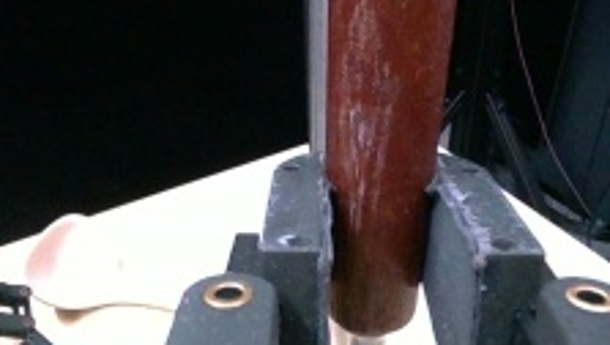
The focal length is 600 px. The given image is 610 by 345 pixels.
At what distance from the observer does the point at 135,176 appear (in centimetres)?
128.2

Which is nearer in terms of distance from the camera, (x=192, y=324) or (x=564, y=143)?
(x=192, y=324)

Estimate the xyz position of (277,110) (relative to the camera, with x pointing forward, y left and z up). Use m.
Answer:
(1.367, 0.062, 0.142)

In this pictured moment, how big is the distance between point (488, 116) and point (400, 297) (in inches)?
60.94

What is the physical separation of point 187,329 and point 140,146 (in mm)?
1234

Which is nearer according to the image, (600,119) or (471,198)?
(471,198)

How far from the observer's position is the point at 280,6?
1238 mm

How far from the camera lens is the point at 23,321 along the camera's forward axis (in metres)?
0.41

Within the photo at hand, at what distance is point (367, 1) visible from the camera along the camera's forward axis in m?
0.07

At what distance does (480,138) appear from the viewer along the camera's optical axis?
160.2cm

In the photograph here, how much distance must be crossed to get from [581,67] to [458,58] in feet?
0.97

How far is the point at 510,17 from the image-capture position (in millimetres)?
1421

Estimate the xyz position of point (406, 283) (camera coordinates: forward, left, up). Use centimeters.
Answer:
(9.7, -1.6, -1.8)

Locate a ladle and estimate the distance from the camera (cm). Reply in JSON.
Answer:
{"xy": [392, 61], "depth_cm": 7.8}

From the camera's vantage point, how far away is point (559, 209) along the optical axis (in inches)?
61.41

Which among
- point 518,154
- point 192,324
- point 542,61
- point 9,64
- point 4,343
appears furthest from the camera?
point 518,154

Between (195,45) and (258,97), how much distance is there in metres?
0.20

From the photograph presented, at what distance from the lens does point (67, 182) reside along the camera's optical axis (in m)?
1.21
